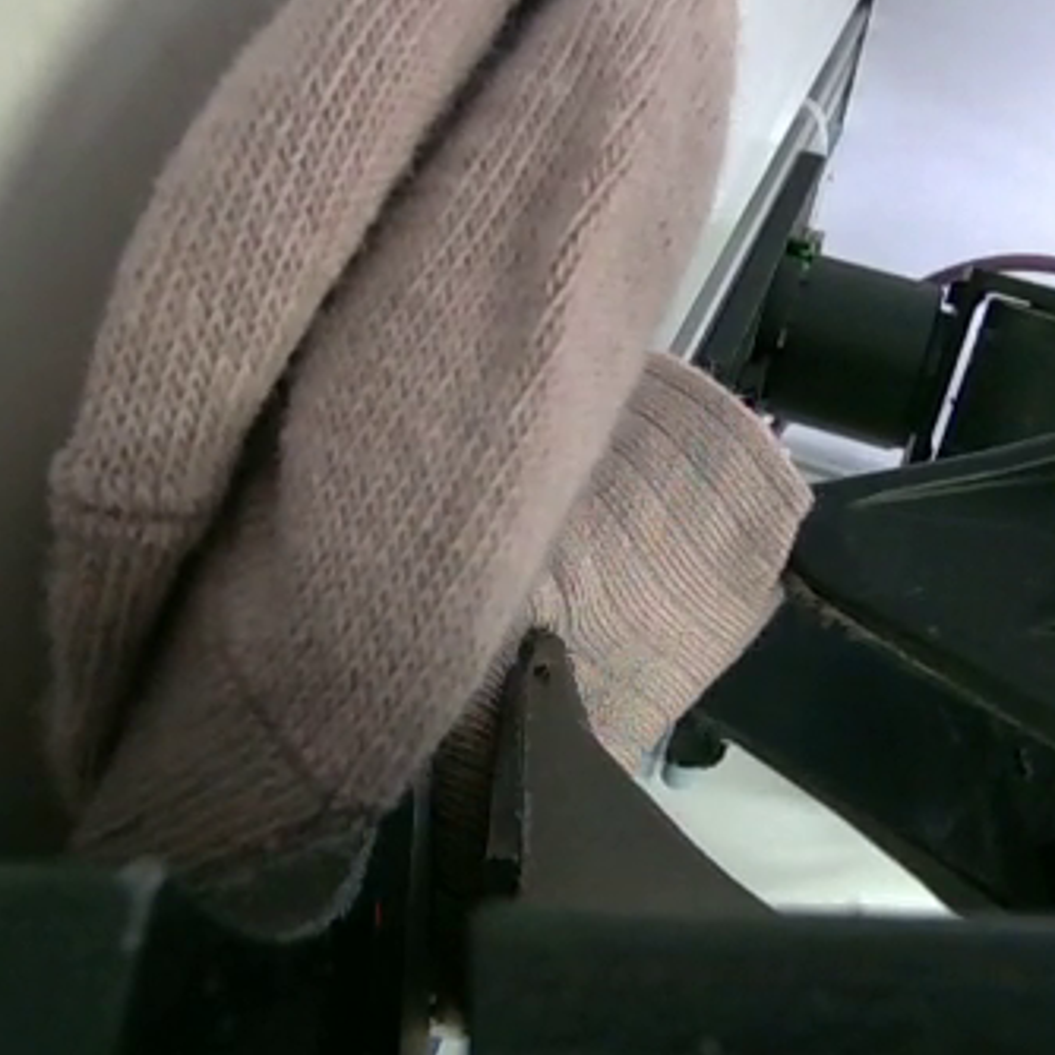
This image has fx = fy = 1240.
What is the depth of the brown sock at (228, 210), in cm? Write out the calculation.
Actual size ≈ 1.3 cm
Edges: (166, 174), (340, 276)
Size in pixels = sqrt((340 - 166)^2 + (276 - 174)^2) = 202 px
Depth = focal length * actual size / size in pixels = 1240 * 1.3 / 202 = 8.0 cm
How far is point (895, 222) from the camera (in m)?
0.728
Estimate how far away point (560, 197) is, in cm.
8.8
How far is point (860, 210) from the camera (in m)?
0.731
